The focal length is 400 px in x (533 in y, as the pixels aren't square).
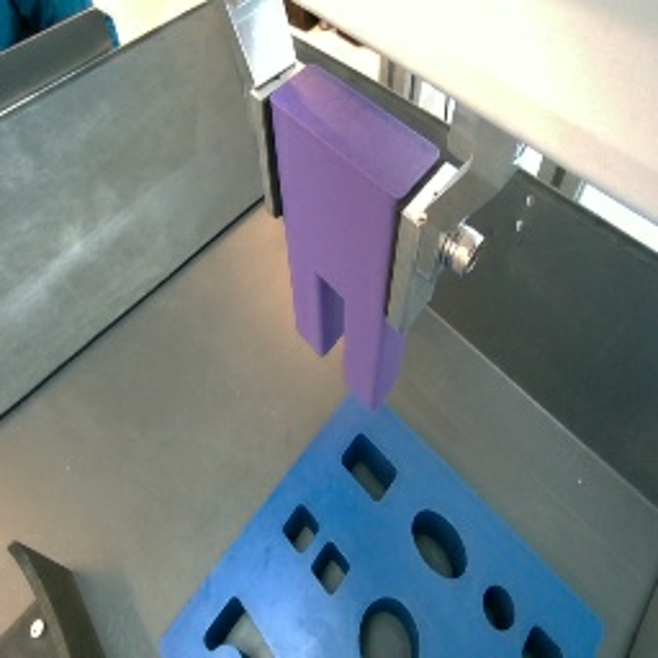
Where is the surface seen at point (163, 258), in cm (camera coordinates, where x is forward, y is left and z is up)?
(51.5, 20.4, 6.8)

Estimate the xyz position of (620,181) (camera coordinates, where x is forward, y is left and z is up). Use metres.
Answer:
(0.060, -0.046, 0.017)

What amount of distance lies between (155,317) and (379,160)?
0.443 meters

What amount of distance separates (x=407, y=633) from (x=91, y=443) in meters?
0.340

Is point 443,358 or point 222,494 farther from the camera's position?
point 443,358

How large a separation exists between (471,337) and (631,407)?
149 millimetres

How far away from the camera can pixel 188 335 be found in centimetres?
47.6

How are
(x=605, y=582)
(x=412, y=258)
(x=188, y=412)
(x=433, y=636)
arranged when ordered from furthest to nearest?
(x=188, y=412)
(x=605, y=582)
(x=433, y=636)
(x=412, y=258)

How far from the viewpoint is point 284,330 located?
0.472 m

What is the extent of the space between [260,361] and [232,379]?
35 millimetres

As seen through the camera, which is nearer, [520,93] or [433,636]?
[520,93]

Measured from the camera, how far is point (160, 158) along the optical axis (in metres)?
0.518

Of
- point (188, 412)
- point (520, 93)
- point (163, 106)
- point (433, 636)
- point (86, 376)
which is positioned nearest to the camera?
point (520, 93)

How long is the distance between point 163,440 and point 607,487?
433mm

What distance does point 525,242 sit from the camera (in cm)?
35.6

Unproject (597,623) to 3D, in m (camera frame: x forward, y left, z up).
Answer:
(0.278, -0.193, -0.154)

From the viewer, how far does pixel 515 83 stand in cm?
6.7

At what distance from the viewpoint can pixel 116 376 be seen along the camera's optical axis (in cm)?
45.6

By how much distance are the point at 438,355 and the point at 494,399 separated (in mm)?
67

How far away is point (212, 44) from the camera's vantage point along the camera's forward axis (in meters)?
0.547

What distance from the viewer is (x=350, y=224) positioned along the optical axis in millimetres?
123

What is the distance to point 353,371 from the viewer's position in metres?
0.173

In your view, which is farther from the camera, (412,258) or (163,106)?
(163,106)
